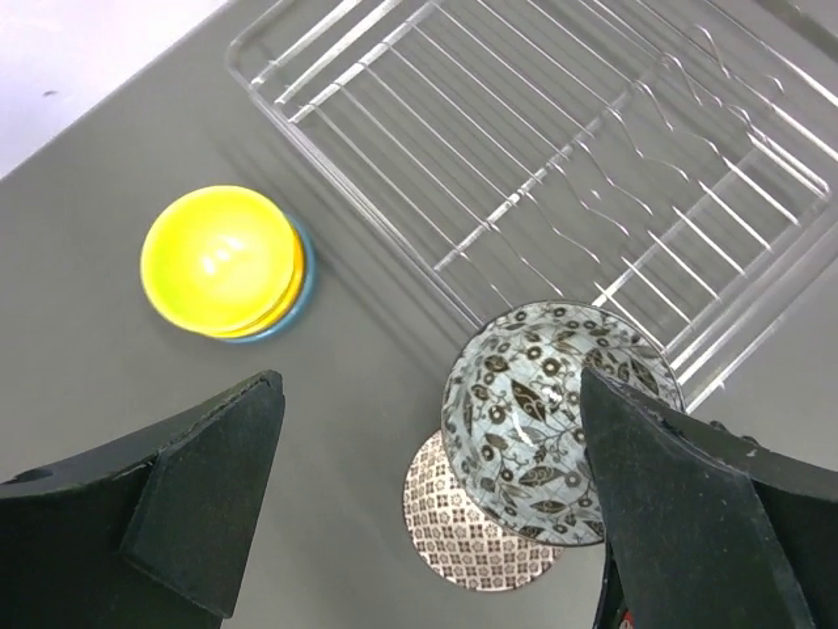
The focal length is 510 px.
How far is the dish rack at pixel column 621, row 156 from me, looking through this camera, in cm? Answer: 44.9 cm
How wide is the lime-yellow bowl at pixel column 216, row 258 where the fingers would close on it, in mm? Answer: 114 mm
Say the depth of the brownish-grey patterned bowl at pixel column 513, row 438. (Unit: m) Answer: 0.243 m
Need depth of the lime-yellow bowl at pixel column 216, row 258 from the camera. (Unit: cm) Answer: 40.0 cm
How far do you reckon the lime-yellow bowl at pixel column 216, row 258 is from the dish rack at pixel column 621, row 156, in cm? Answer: 35.4 cm
